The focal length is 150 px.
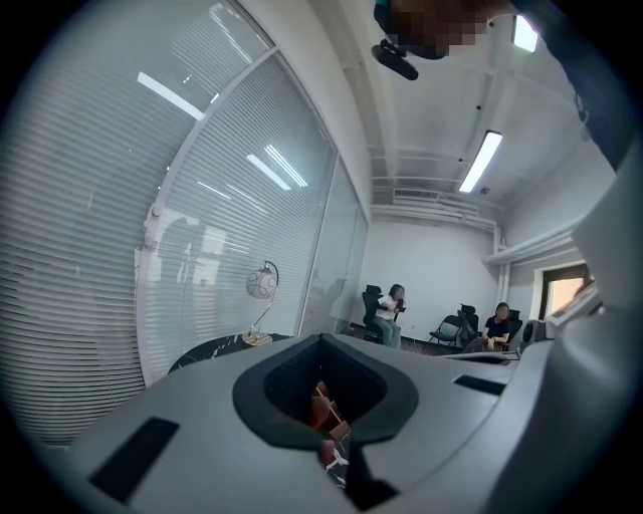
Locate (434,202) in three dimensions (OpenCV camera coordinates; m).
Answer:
(2.179, -1.062, 2.434)

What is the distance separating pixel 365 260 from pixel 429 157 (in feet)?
7.737

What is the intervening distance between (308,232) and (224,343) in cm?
91.6

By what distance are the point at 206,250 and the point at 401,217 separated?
3.514 m

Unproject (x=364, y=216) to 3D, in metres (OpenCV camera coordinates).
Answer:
(0.788, -0.756, 2.686)

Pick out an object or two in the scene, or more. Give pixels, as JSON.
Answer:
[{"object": "wooden organizer", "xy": [325, 411]}]

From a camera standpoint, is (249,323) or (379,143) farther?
(379,143)

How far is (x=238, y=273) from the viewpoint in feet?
2.219

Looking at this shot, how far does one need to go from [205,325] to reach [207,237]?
1.254 ft

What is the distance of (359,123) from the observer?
185.0 centimetres

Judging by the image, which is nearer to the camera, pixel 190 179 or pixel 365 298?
pixel 190 179

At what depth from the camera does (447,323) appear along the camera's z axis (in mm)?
2398

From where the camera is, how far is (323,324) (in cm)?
167.3

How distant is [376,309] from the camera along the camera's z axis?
2378 millimetres

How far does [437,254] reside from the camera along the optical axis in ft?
8.921

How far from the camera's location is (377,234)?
3187mm

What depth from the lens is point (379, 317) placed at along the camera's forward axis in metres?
2.318

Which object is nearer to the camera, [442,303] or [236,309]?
[236,309]
